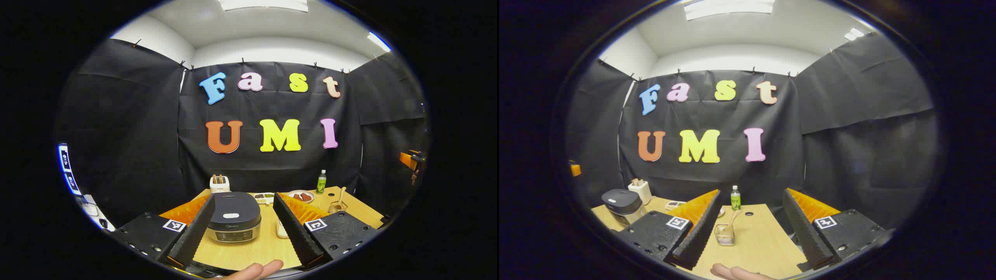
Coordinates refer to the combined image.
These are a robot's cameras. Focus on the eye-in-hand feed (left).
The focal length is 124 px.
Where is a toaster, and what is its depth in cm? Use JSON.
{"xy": [219, 184], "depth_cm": 71.3}
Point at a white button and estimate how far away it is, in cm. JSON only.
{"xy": [230, 215], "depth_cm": 31.7}
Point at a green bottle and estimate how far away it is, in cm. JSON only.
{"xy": [320, 182], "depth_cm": 73.8}
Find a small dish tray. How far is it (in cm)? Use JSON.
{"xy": [264, 197], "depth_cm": 78.9}
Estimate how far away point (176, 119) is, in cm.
97.5
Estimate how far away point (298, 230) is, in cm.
6.6
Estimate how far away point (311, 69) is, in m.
1.00
